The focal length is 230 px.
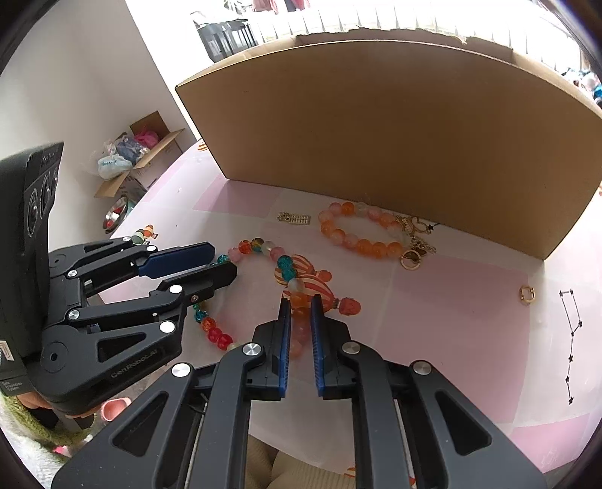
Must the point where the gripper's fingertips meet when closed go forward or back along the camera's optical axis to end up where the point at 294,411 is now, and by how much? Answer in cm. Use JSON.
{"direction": "back", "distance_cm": 3.2}

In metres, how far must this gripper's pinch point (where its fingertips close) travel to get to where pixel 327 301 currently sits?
0.017

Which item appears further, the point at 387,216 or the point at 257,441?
the point at 387,216

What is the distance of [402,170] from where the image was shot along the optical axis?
127mm

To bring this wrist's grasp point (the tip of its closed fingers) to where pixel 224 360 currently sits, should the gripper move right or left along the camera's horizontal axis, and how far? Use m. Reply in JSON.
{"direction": "left", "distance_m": 0.027}

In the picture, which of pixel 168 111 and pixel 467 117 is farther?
pixel 168 111

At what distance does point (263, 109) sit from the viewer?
0.427ft

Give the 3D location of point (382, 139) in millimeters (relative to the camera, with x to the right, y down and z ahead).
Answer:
(48, -62, 115)

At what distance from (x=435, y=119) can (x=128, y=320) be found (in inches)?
7.01

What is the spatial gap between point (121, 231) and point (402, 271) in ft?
1.081

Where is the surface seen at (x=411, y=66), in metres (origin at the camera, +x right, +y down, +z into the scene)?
(0.051, -0.081, 0.070)

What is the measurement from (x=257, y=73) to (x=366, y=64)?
0.209 ft

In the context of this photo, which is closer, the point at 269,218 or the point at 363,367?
the point at 363,367

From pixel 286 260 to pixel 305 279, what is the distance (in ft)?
0.058

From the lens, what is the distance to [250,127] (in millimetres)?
150

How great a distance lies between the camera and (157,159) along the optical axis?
0.898 m

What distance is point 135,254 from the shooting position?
0.125 metres

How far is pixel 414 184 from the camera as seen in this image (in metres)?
0.131

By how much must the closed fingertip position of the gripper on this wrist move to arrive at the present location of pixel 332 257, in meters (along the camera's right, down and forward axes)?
(0.021, -0.031, 0.015)

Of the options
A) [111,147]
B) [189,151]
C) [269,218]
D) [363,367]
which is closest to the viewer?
[363,367]

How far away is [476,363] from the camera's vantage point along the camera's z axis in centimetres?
8.2

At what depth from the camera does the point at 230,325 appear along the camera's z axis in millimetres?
135

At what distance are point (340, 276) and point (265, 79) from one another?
127mm

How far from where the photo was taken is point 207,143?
18.8 cm

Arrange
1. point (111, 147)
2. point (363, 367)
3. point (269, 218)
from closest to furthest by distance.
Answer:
point (363, 367) → point (269, 218) → point (111, 147)

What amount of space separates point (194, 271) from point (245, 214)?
7.9 centimetres

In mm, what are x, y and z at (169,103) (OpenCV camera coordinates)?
(-557, -630, 745)
